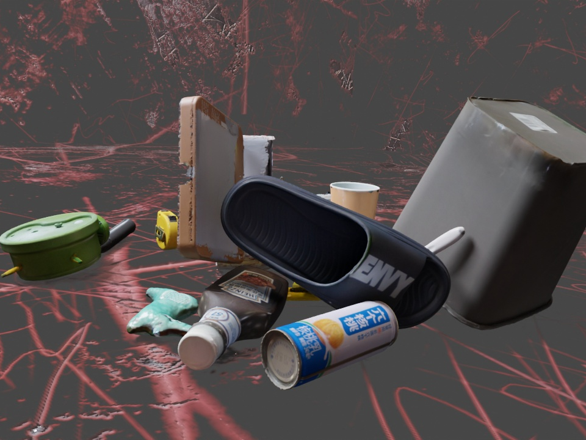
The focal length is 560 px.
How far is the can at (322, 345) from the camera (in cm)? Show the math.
Opposite edges: (263, 364), (397, 320)
Real span ≈ 13.3 cm
Apparent span = √((397 - 263)² + (364 - 320)²) = 141 px
Distance from the camera = focal length · real span / apparent span = 560 · 13.3 / 141 = 52.8 cm
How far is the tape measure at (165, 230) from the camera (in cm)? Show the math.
Opposite edges: (166, 210), (166, 250)
Real span ≈ 6.3 cm
Apparent span = 250 - 210 = 40 px
Distance from the camera = focal length · real span / apparent span = 560 · 6.3 / 40 = 88.2 cm
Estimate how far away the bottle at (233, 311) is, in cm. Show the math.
Opposite edges: (180, 358), (287, 280)
Real span ≈ 13.7 cm
Apparent span = √((287 - 180)² + (358 - 280)²) = 132 px
Distance from the camera = focal length · real span / apparent span = 560 · 13.7 / 132 = 58.1 cm
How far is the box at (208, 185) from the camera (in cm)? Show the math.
Opposite edges: (205, 98), (203, 260)
Real span ≈ 20.6 cm
Apparent span = √((205 - 203)² + (260 - 98)²) = 162 px
Distance from the camera = focal length · real span / apparent span = 560 · 20.6 / 162 = 71.2 cm
